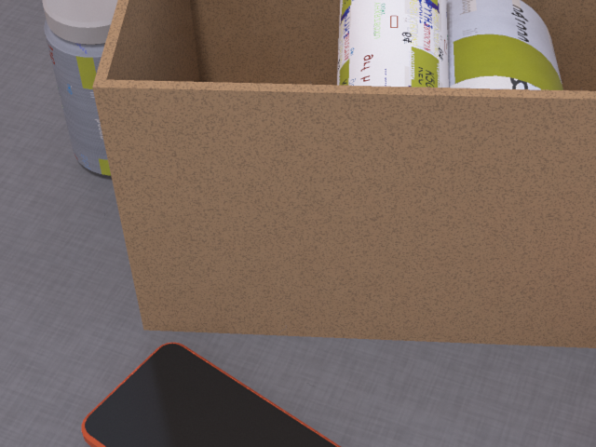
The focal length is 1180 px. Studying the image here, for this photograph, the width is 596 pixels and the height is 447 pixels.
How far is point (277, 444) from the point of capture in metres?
0.569

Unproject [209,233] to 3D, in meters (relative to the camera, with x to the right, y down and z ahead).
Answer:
(-0.043, 0.005, 0.568)

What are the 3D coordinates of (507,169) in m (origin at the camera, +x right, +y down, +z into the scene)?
(0.093, -0.024, 0.522)

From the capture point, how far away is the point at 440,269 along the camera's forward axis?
57.4cm

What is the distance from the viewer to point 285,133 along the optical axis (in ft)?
1.691

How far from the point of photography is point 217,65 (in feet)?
2.441

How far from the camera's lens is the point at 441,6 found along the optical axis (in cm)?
57.2

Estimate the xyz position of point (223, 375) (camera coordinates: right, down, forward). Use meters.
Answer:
(-0.037, 0.077, 0.597)

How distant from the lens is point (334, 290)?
0.592 metres

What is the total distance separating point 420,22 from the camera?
1.813 ft

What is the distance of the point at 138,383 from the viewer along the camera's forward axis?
59.6cm

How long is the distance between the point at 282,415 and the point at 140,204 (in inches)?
4.94

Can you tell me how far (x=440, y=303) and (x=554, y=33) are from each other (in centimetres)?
20.7

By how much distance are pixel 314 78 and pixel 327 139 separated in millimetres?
236

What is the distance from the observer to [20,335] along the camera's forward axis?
629 millimetres

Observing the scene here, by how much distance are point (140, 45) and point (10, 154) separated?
187mm

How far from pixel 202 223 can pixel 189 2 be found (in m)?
0.197
